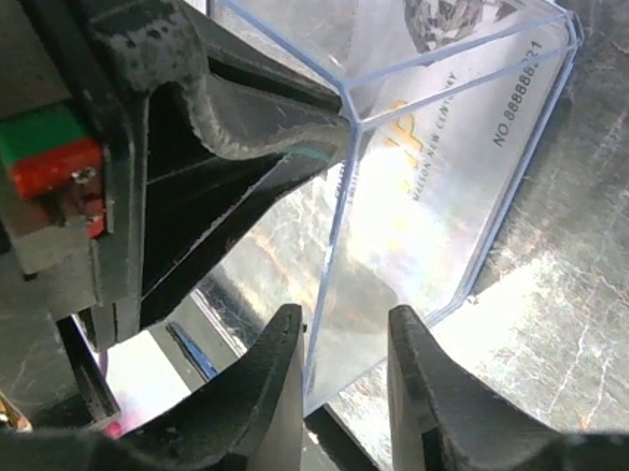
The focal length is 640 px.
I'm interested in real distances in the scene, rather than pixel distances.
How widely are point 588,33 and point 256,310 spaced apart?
219 millimetres

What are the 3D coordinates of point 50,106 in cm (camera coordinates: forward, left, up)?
(6.5, 2.6, 1.3)

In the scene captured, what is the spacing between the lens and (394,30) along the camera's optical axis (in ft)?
0.532

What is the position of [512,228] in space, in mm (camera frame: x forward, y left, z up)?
(158, -50, 2)

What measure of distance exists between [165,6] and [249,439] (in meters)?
0.048

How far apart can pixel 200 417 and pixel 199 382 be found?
0.337 meters

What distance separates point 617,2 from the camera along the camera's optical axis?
116 mm

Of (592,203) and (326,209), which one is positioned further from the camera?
(326,209)

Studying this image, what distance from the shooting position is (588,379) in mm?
156

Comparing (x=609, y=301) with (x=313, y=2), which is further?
(x=313, y=2)

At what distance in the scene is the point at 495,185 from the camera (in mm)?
155

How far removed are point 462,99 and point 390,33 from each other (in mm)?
28

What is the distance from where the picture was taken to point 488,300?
0.175 metres

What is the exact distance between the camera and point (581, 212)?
5.49 inches

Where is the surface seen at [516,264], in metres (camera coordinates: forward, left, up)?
(0.161, -0.052, -0.008)

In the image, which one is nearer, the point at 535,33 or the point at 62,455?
the point at 62,455

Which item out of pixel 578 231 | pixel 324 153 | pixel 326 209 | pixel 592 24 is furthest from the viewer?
pixel 326 209

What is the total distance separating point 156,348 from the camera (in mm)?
467

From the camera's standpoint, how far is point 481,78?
5.70 inches

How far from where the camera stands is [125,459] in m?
0.034

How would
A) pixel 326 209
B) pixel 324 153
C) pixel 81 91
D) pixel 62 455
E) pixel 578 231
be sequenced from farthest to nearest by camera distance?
pixel 326 209 → pixel 324 153 → pixel 578 231 → pixel 81 91 → pixel 62 455

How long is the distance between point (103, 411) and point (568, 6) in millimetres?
125
